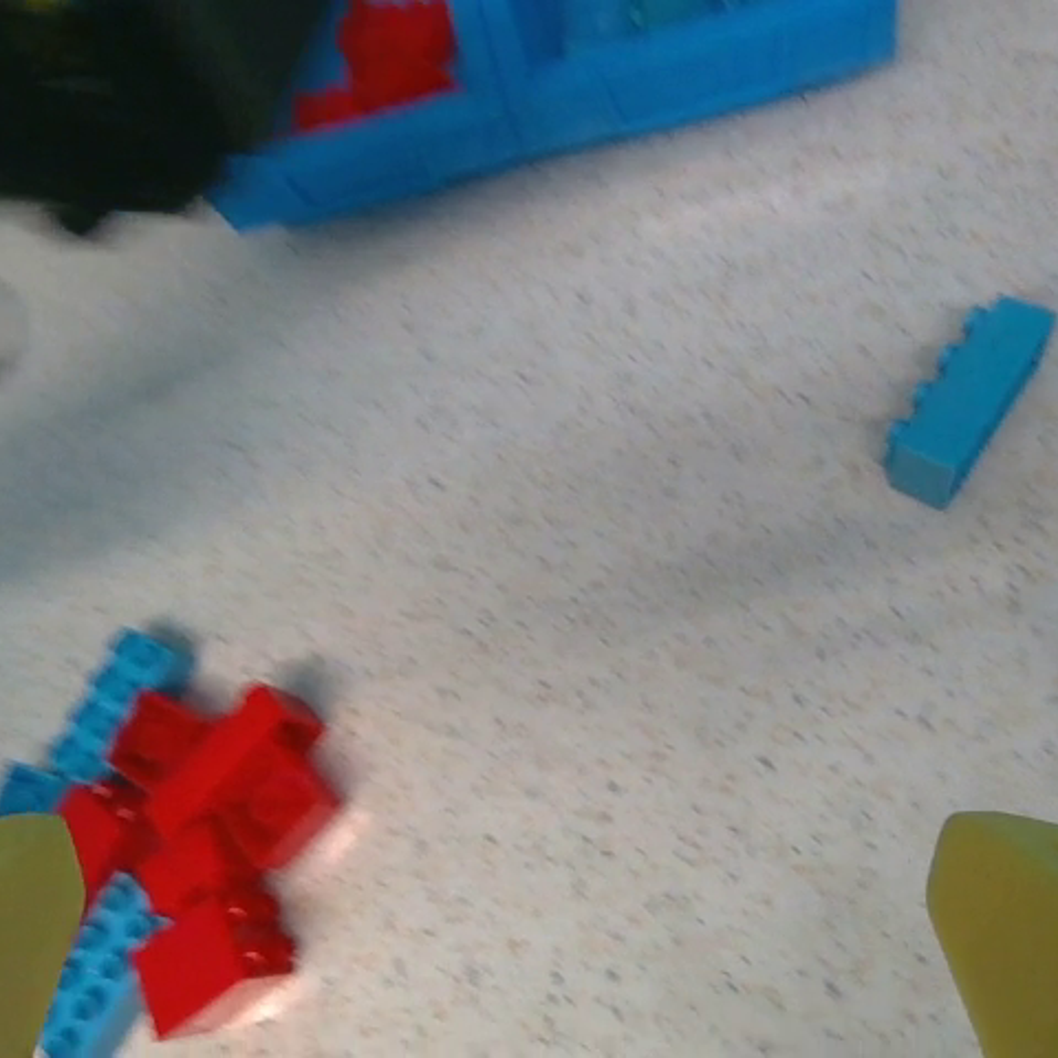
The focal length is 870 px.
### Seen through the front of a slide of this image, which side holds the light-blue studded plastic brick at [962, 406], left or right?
right

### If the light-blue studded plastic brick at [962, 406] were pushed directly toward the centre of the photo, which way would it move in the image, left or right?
left

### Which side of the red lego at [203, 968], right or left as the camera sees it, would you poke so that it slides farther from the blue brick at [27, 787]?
left

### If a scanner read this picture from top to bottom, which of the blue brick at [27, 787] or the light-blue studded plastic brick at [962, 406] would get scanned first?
the light-blue studded plastic brick

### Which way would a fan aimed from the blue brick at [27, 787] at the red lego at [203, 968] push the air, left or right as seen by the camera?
right

